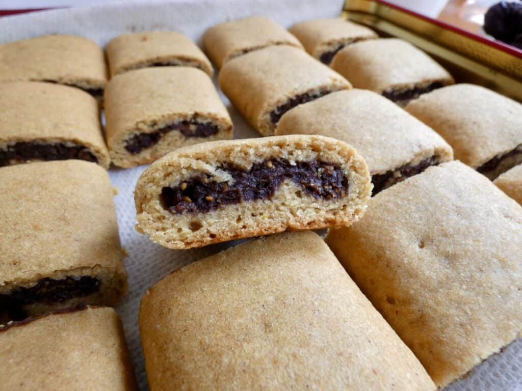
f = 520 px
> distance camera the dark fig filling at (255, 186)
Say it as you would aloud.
Ten centimetres.
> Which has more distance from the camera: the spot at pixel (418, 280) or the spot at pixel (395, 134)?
The spot at pixel (395, 134).
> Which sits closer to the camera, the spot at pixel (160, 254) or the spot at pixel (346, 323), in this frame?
The spot at pixel (346, 323).
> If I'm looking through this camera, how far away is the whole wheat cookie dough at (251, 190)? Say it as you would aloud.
Ten centimetres.
